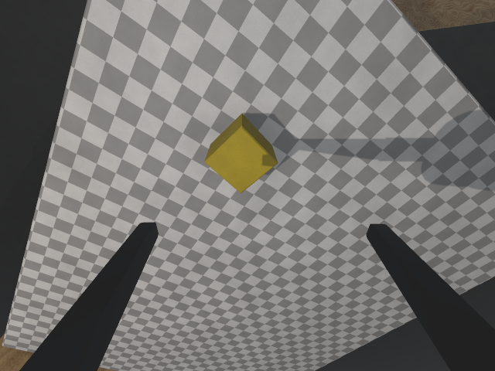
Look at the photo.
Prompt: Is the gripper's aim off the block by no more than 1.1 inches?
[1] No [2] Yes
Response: [2] Yes

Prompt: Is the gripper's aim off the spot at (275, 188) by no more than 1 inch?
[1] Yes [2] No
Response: [2] No

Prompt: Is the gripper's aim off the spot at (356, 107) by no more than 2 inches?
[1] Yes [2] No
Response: [2] No

